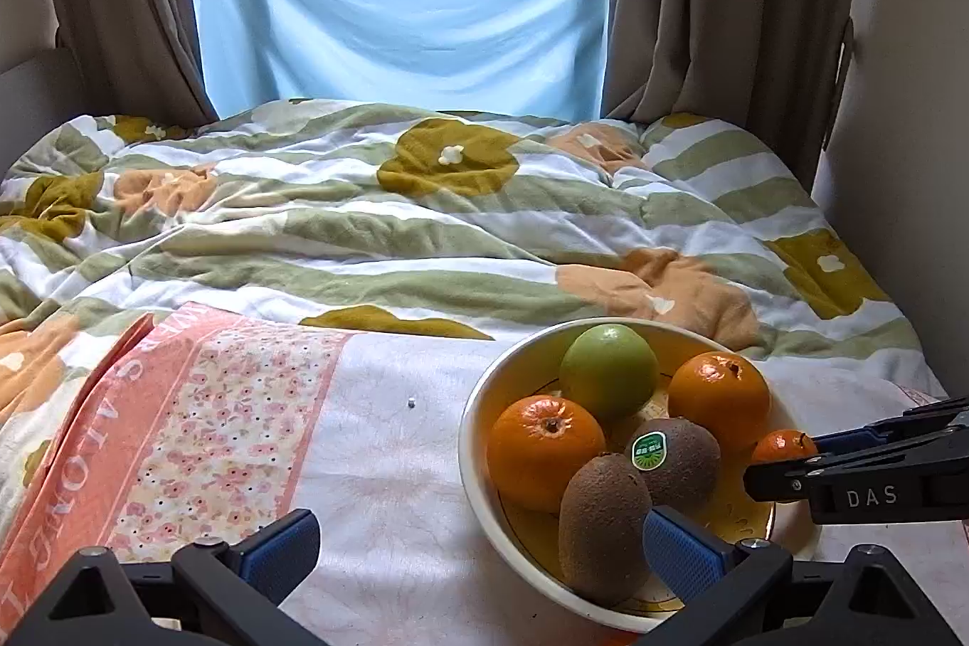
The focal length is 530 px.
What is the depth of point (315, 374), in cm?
34.0
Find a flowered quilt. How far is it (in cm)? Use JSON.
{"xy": [317, 213], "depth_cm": 78.4}
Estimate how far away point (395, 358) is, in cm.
35.3
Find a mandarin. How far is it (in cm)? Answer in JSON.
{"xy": [543, 437], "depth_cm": 24.6}
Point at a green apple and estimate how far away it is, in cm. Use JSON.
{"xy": [610, 366], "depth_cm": 28.1}
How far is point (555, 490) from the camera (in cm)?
24.6
